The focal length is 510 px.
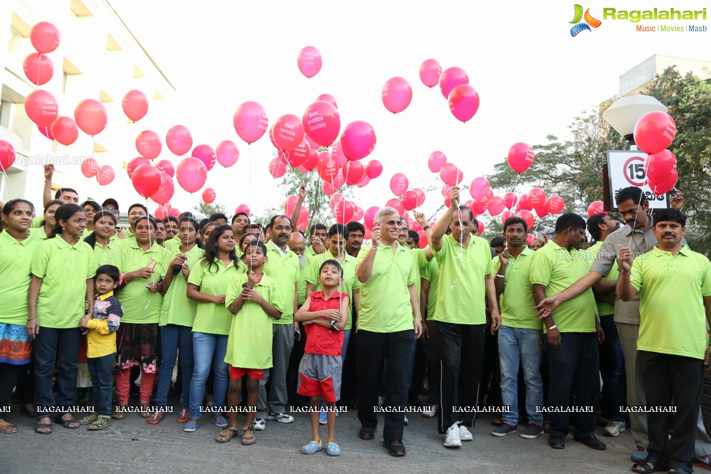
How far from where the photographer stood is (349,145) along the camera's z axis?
5137mm

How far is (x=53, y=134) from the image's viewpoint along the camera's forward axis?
23.0 feet

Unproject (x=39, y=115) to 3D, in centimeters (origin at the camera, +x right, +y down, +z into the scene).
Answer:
(-404, -156, 648)

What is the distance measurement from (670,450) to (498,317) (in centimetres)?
167

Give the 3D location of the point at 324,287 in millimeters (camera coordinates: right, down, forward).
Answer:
(-271, 441, 4406)

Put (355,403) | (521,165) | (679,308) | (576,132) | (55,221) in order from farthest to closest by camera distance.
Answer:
(576,132)
(521,165)
(355,403)
(55,221)
(679,308)

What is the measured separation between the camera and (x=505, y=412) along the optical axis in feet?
16.3

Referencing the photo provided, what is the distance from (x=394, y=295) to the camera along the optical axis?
14.4 feet

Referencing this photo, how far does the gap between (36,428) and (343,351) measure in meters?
2.75

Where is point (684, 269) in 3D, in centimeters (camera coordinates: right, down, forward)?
(255, 25, 394)

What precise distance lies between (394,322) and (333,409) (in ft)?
2.87

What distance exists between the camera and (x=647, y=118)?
4.82 m

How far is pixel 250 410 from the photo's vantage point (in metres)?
4.33

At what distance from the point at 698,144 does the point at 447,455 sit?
11298 mm

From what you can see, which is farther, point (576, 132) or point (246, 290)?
point (576, 132)

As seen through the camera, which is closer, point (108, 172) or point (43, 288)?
point (43, 288)

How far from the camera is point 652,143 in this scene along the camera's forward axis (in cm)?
479

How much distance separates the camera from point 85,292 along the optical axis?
459cm

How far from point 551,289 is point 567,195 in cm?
1904

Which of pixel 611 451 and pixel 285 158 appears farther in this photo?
pixel 285 158

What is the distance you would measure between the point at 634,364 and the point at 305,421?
3044mm

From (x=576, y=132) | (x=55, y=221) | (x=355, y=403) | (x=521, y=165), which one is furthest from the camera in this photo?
(x=576, y=132)

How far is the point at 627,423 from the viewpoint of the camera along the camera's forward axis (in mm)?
5059
